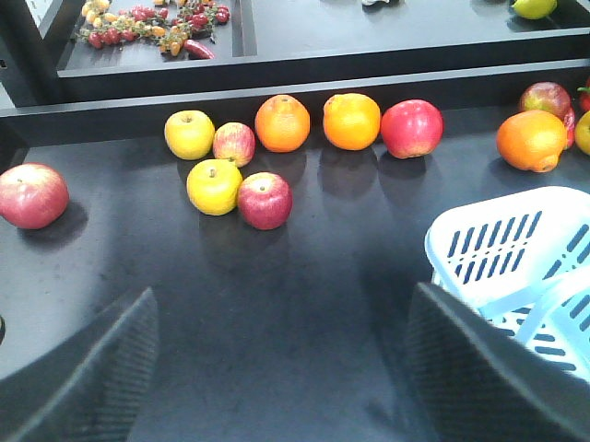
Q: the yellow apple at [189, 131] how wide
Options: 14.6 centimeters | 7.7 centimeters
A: 7.7 centimeters
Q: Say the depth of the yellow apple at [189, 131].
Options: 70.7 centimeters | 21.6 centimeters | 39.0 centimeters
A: 70.7 centimeters
